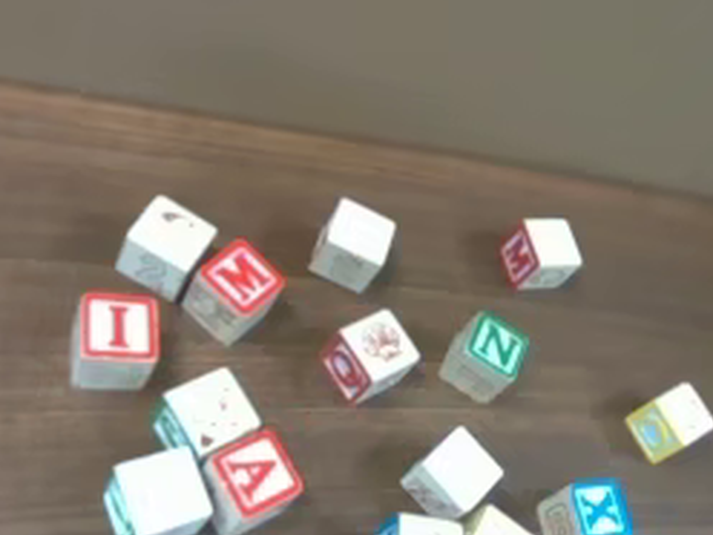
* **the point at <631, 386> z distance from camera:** 20.7 inches
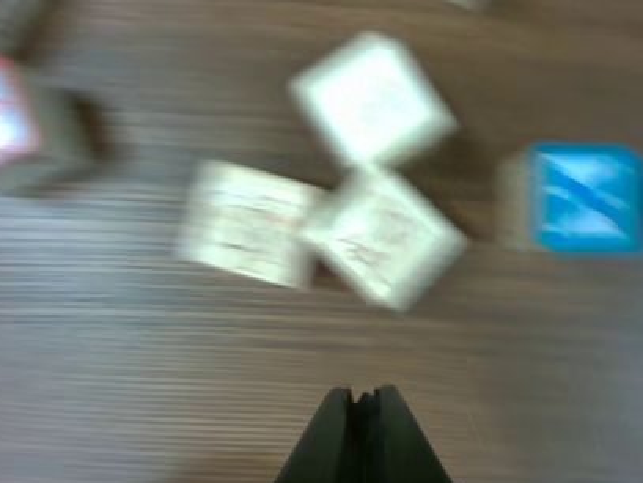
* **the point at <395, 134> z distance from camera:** 5.7 inches
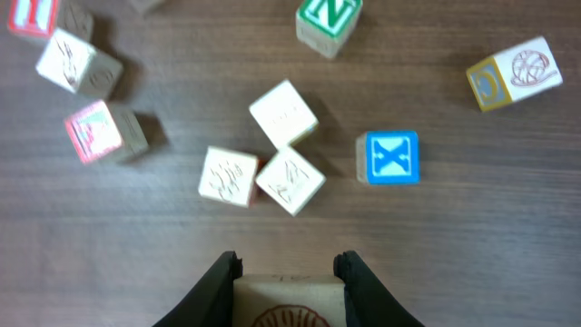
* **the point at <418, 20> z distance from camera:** 8.0 inches
